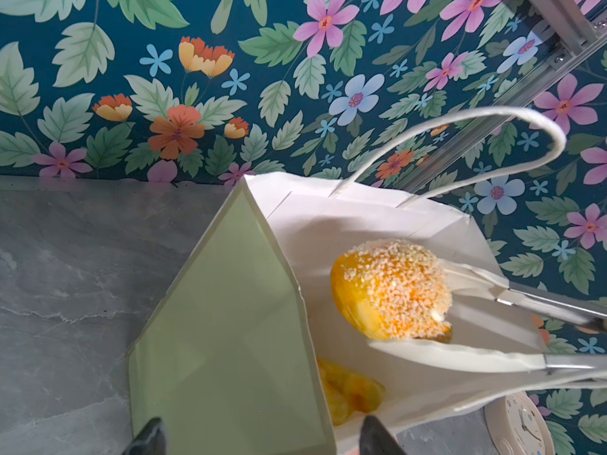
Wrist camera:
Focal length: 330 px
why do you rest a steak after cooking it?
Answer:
So it keeps more of its juices when cut.
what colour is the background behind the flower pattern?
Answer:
It's a dark teal blue.
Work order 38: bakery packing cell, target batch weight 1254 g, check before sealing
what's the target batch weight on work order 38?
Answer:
1254 g
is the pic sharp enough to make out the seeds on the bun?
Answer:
Yes, the seeds on top show up clearly enough.
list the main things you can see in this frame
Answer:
A paper bag with a handle, tongs, a seeded bun, another yellow item in the bag, a roll of tape, a grey surface and a floral backdrop.
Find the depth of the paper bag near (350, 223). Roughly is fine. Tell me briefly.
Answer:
From the lens, the paper bag near (350, 223) is about 236mm away.
